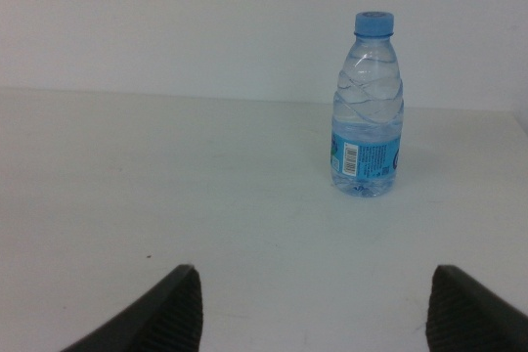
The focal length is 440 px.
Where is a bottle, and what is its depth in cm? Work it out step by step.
Pixel: (367, 106)
Endpoints: (334, 101), (403, 106)
Apparent size = √((403 - 334)² + (106 - 101)²) = 69 px
Real size ≈ 6.1 cm
Distance = focal length × real size / apparent size = 440 × 6.1 / 69 = 38.9 cm
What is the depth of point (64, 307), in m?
0.31
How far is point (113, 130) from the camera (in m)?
0.56
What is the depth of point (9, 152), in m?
0.51
